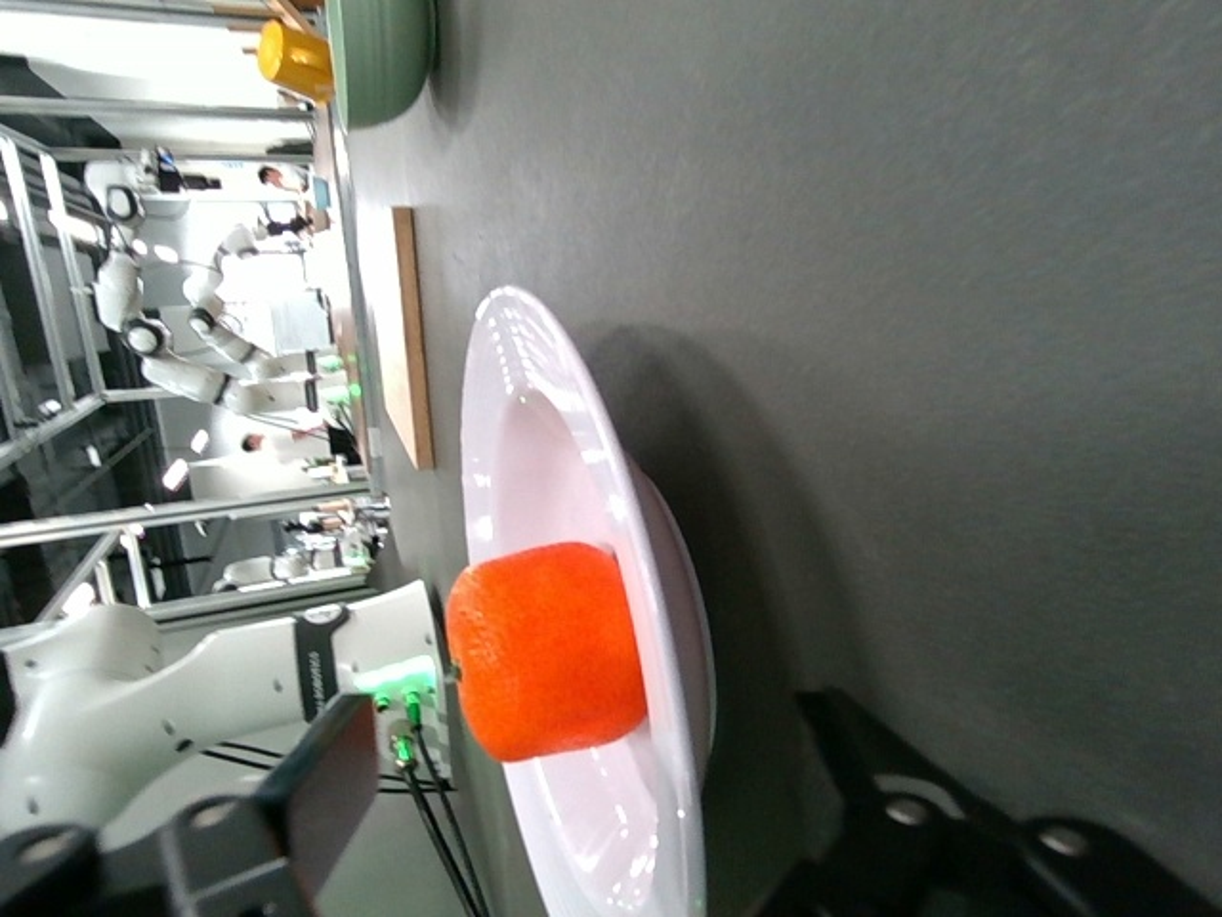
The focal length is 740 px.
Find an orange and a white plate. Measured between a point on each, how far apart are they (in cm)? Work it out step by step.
Orange: at (541, 635), depth: about 19.8 cm
White plate: at (608, 812), depth: about 23.6 cm
Gap across the image: about 6.8 cm
Depth gap = 23.6 - 19.8 = 3.8 cm
Total distance = sqrt(gap across the image^2 + depth gap^2) = sqrt(6.8^2 + 3.8^2) = 7.8 cm
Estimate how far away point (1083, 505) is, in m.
0.094
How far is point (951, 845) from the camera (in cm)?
10.1
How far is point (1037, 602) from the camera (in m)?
0.102
